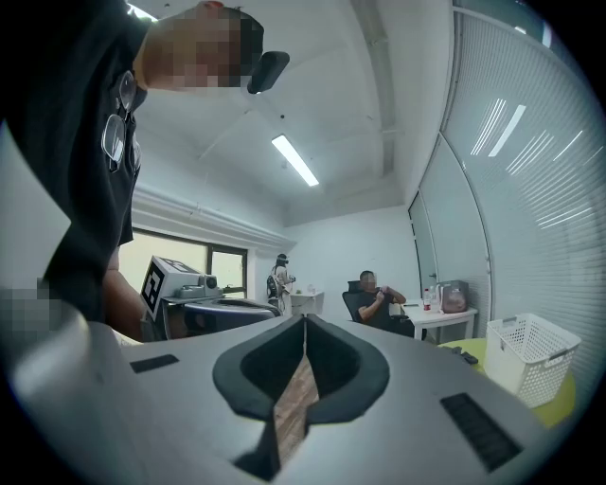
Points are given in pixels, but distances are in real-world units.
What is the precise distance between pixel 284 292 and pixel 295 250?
1256mm

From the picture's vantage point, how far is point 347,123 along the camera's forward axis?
73.06 inches

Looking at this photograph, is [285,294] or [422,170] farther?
[285,294]

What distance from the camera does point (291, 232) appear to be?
12.557 feet

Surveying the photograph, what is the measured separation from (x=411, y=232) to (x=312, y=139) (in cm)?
259.2

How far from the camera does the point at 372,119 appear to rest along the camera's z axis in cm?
164.2

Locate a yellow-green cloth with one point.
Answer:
[561, 409]

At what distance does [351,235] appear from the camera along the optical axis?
307.7 cm

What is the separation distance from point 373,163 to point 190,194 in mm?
3520

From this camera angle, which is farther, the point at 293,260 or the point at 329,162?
the point at 293,260

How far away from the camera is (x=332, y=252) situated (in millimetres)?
3204

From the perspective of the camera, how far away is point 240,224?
7.200 ft

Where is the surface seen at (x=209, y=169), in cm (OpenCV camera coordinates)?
(-168.8, -130.3, 208.0)

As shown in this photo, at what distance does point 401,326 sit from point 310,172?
2.450 m

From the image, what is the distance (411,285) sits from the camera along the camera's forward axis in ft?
7.613

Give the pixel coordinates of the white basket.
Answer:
[530, 358]

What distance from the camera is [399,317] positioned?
141.0 centimetres

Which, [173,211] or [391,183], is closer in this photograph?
[173,211]

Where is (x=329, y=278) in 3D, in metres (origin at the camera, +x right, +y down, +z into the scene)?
(0.539, 0.820, 3.129)
